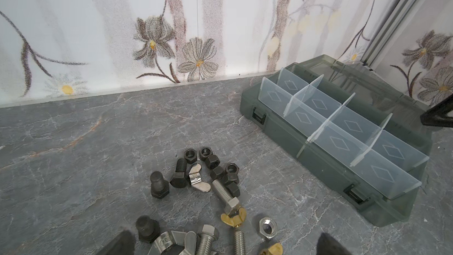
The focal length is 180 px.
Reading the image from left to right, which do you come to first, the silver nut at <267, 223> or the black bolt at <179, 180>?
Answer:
the black bolt
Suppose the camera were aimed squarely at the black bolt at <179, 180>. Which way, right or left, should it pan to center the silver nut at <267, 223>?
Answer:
right
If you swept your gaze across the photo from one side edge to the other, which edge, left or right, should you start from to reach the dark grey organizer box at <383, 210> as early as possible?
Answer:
right
